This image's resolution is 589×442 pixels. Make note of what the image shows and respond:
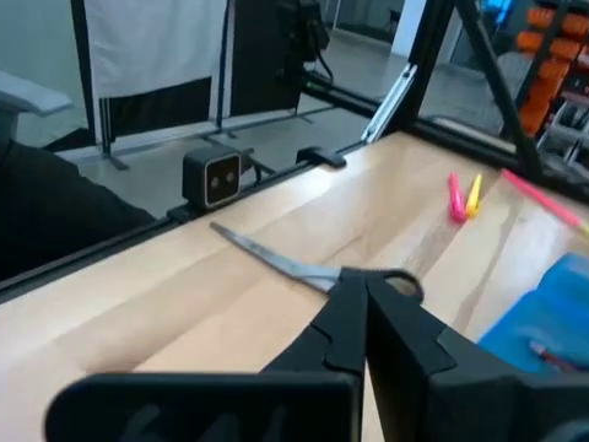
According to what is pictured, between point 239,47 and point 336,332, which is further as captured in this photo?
point 239,47

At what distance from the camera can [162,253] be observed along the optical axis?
0.301 meters

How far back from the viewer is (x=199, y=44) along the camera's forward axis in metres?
2.066

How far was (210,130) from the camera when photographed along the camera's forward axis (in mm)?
2387

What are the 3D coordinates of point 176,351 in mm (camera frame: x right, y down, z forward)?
(-67, 74, 232)

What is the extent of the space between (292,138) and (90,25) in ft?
3.943

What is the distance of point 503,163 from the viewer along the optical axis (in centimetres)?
57.0

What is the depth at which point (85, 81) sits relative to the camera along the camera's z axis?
1790 millimetres

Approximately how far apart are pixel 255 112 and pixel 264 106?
75 millimetres

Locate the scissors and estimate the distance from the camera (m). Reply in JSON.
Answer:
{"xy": [296, 265], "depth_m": 0.309}

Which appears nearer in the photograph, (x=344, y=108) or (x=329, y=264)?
(x=329, y=264)

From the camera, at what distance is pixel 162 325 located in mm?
246

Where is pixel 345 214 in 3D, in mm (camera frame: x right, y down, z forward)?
(51, -7, 396)

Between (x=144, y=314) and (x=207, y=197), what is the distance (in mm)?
120

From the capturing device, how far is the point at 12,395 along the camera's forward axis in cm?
19.9

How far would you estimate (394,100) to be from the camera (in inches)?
23.31

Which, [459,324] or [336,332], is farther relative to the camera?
[459,324]

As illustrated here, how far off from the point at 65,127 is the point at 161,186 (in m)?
0.514
